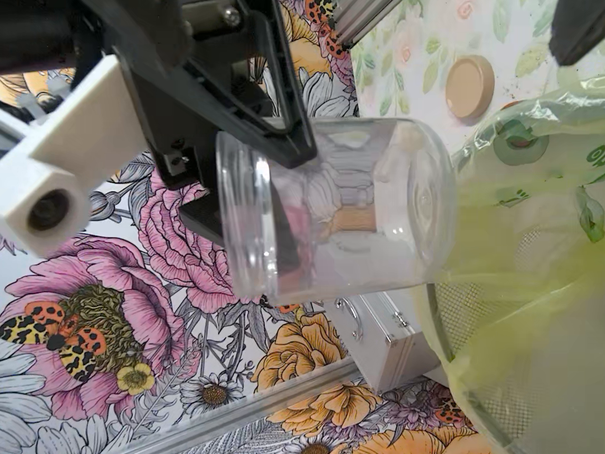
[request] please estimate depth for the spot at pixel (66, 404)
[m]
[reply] 0.757 m.
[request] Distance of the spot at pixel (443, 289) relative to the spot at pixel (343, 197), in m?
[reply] 0.185 m.
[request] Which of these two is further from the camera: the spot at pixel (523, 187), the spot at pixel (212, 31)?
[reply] The spot at pixel (523, 187).
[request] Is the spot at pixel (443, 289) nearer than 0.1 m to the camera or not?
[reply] Nope.
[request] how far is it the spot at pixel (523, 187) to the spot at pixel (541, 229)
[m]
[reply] 0.086 m.
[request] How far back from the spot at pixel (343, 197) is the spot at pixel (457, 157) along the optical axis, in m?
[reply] 0.082 m.
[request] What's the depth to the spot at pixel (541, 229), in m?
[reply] 0.314 m.
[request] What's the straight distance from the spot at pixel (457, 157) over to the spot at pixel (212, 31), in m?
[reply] 0.165 m.
